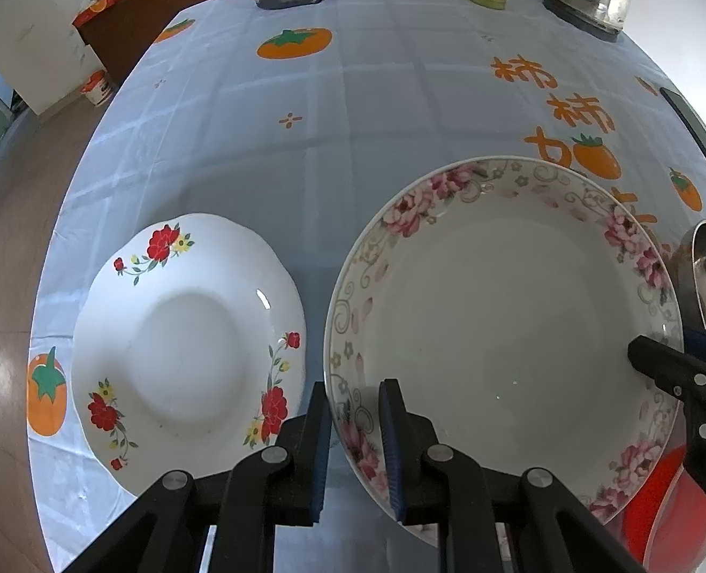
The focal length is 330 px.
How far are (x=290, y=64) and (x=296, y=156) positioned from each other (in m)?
0.148

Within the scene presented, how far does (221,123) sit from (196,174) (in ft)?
0.204

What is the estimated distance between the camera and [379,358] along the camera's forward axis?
0.132 m

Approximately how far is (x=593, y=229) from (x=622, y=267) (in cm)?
2.6

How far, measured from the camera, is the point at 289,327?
0.162 meters

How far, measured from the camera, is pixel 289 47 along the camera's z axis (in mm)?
303

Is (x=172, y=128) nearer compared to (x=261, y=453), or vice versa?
(x=261, y=453)

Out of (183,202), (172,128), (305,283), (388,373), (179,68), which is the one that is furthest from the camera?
(179,68)

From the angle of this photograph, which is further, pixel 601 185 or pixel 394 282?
pixel 601 185

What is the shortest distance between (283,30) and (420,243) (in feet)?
1.251

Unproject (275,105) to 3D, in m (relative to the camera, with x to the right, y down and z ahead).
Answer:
(-0.070, -0.166, 0.262)

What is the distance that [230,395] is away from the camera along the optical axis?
17.7 centimetres

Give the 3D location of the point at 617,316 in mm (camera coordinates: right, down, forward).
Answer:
(138, 13, 130)

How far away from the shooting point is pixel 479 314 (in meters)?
0.141

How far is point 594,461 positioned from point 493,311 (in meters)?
0.097

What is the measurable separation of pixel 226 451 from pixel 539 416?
0.167 meters

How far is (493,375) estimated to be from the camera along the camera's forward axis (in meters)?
0.135

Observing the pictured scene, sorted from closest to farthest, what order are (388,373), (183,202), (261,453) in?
1. (261,453)
2. (388,373)
3. (183,202)

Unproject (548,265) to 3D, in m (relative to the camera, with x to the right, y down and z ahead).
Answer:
(0.097, -0.012, 0.143)

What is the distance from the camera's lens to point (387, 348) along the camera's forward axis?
5.30 inches

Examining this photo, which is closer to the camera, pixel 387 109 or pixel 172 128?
pixel 387 109

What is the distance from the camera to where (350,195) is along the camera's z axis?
0.718ft

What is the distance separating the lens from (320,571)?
0.451 ft
